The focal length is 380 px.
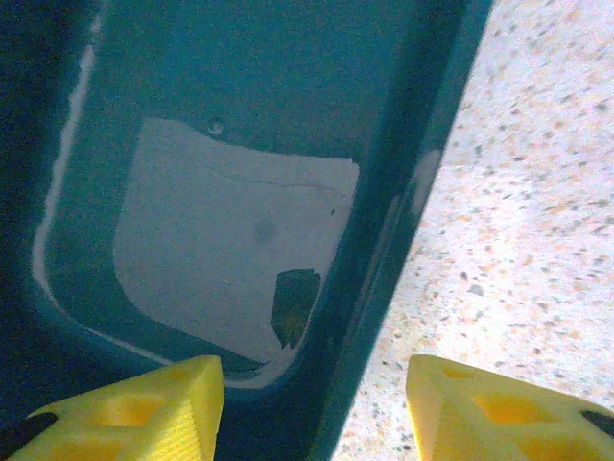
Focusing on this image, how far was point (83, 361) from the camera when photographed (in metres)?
0.16

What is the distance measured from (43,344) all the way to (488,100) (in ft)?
0.68

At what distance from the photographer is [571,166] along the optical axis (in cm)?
13.8

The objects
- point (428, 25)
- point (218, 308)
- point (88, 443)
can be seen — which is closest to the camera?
point (88, 443)

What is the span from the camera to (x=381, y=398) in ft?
0.49

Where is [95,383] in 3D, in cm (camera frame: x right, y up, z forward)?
(-8.6, -6.0, 15.0)

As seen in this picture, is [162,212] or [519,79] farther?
[162,212]

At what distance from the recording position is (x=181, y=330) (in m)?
0.16

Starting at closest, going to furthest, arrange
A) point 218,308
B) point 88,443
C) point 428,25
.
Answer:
point 88,443, point 428,25, point 218,308

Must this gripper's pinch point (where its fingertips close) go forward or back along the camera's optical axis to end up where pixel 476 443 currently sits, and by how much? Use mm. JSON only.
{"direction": "back", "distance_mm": 36}

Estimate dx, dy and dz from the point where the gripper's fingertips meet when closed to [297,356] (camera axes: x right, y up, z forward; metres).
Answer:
(-0.006, -0.015, 0.061)

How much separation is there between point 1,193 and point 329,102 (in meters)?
0.14

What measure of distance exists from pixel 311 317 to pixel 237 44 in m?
0.12

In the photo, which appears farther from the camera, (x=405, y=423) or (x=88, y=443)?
(x=405, y=423)

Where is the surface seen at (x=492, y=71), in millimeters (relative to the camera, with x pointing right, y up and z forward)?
(70, 62, 141)

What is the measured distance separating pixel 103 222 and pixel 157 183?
3.1cm

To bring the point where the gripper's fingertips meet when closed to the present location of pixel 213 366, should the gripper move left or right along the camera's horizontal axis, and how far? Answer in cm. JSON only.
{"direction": "left", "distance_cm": 2.3}

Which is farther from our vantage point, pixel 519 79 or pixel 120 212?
pixel 120 212

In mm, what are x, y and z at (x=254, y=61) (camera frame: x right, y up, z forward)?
(-22, 70, 152)

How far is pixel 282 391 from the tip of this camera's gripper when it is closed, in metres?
0.07

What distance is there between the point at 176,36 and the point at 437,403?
0.17 m

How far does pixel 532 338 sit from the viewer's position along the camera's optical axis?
5.57 inches

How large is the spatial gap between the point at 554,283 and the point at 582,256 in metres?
0.01

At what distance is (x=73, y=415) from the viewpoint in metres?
0.06

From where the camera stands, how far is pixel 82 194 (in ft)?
0.55

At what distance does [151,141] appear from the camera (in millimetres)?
162

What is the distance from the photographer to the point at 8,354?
0.15m
